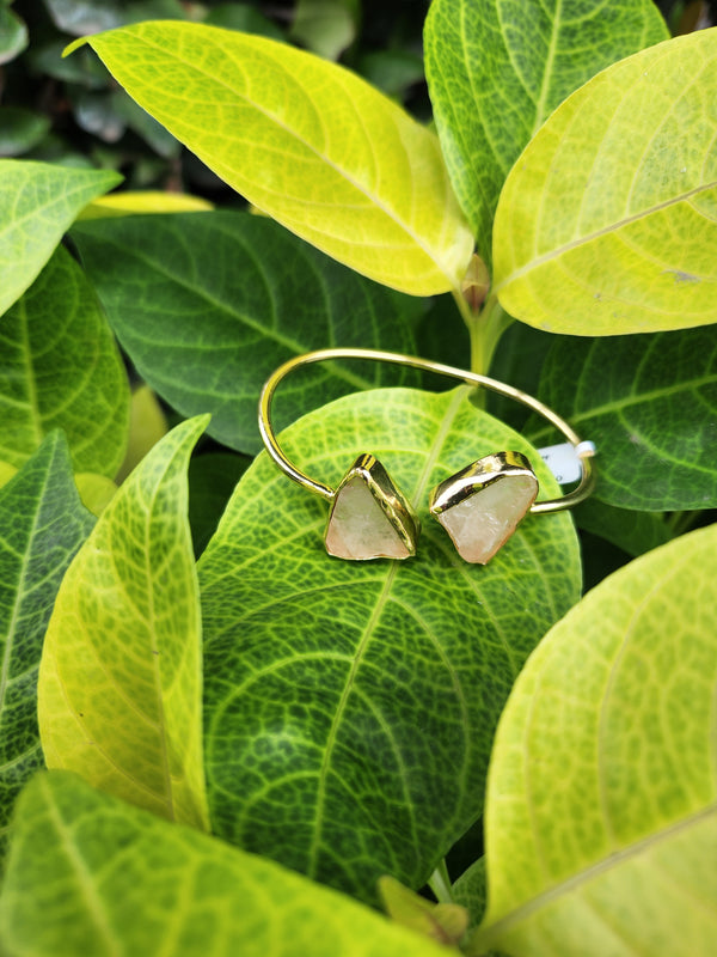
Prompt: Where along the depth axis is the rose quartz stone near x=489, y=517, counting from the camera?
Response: Approximately 21.3 cm

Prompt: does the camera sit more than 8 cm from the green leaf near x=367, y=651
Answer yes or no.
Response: Yes

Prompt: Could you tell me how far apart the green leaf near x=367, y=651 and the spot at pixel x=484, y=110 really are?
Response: Approximately 12.0 cm

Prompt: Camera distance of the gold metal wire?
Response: Approximately 27.7 cm

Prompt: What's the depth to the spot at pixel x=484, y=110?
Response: Approximately 24.6 cm

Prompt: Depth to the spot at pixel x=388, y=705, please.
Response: Approximately 18.7 cm

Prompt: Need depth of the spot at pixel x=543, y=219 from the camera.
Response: Approximately 23.1 cm

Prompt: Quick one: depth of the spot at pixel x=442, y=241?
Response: Approximately 25.3 cm

